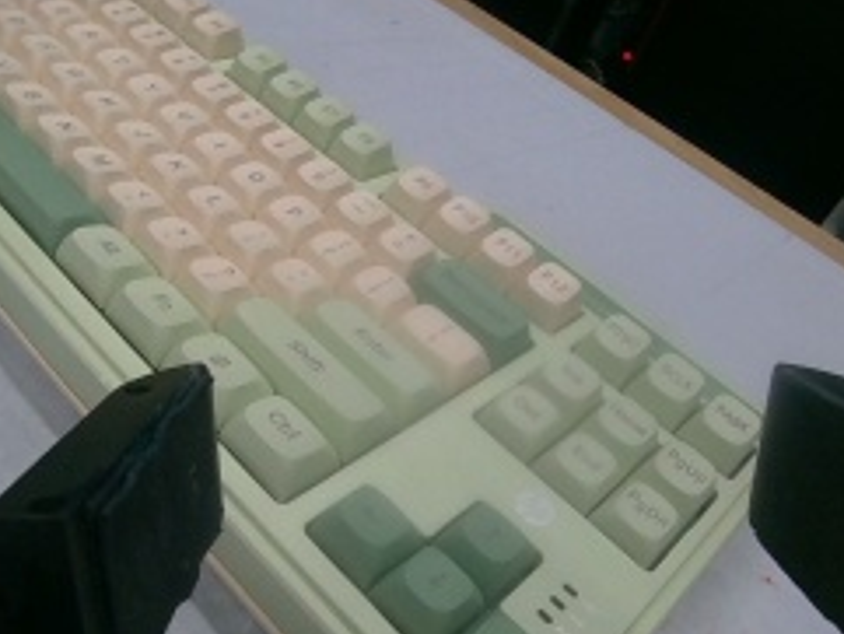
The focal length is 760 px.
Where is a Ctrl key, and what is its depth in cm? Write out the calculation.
Position in the image: (274, 443)
Edge pixels: (245, 407), (315, 486)
Apparent size = sqrt((315 - 245)**2 + (486 - 407)**2) = 106 px
Physical size ~ 2.3 cm
Distance from the camera = focal length * physical size / apparent size = 760 * 2.3 / 106 = 16.5 cm
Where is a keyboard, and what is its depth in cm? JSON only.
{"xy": [485, 446], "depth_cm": 19.1}
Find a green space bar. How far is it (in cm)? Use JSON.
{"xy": [33, 187], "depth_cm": 20.1}
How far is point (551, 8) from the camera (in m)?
1.66
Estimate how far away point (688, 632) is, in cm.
20.3
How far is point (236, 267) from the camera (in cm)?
20.9
